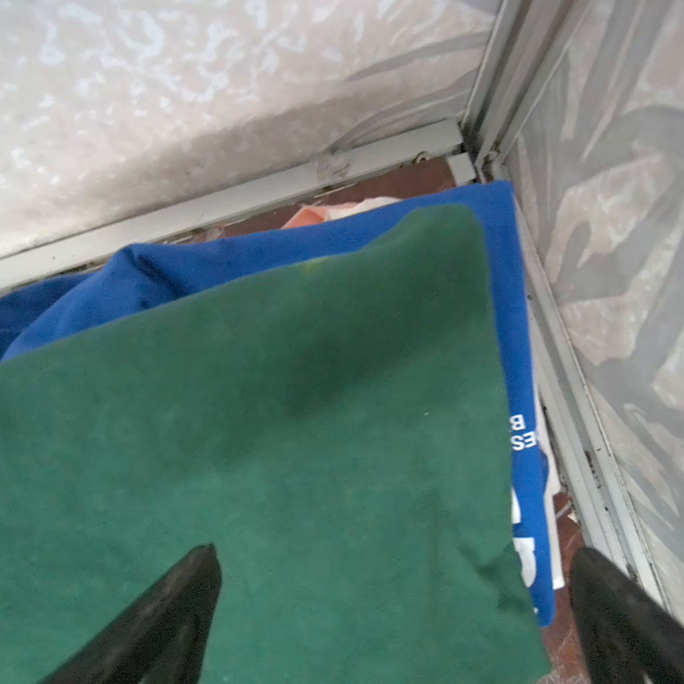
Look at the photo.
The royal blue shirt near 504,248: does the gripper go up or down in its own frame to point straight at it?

Up.

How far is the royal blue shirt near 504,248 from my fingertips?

About 148 millimetres.

